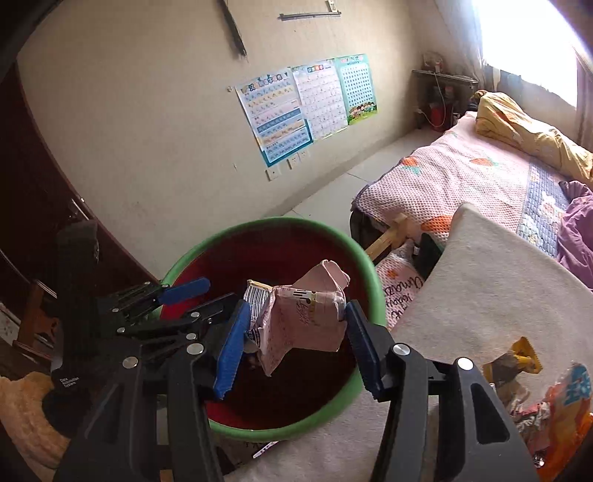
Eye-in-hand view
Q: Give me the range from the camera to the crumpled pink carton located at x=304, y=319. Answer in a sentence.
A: The depth at the crumpled pink carton located at x=304, y=319 is 13.0 centimetres.
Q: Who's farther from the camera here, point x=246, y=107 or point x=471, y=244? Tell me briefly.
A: For point x=246, y=107 versus point x=471, y=244, the deeper object is point x=246, y=107.
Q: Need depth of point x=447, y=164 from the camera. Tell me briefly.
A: The image puts point x=447, y=164 at a depth of 82.3 centimetres.
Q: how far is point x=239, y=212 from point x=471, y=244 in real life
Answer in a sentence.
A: The real-world distance between point x=471, y=244 and point x=239, y=212 is approximately 136.7 centimetres.
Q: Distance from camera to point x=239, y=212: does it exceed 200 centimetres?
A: no
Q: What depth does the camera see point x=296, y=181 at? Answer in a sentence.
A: From the viewpoint of this photo, point x=296, y=181 is 156.9 centimetres away.
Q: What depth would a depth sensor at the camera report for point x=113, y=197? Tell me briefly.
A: In camera coordinates, point x=113, y=197 has a depth of 89.3 centimetres.
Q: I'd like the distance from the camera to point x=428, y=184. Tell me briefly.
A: From the lens, point x=428, y=184 is about 76.1 centimetres away.
